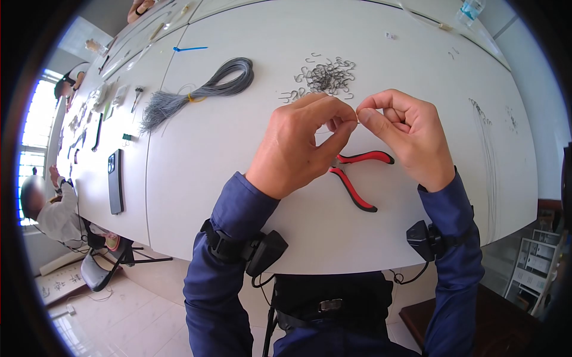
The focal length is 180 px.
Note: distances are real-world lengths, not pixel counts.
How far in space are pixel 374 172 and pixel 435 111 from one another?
0.12m

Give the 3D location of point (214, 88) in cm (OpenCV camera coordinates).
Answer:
(-14.2, -17.0, 25.5)

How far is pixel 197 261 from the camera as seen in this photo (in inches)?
7.84

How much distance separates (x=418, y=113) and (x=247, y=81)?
0.25 metres

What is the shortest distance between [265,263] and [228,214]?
0.266 feet

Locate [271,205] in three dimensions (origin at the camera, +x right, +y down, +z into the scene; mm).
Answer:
(-29, 19, 198)

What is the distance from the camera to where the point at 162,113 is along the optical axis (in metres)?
0.27

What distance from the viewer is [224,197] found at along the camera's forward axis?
7.61 inches

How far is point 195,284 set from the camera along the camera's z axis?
7.46 inches

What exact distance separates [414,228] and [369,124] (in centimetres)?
14.8

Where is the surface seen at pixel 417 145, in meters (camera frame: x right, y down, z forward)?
(0.111, -0.040, 0.140)

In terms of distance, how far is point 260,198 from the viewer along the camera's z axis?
0.589 ft

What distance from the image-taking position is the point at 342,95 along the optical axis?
0.25 m

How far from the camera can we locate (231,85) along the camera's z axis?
0.26m

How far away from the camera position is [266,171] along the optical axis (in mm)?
169

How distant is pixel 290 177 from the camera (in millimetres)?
170

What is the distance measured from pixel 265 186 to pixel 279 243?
0.263ft
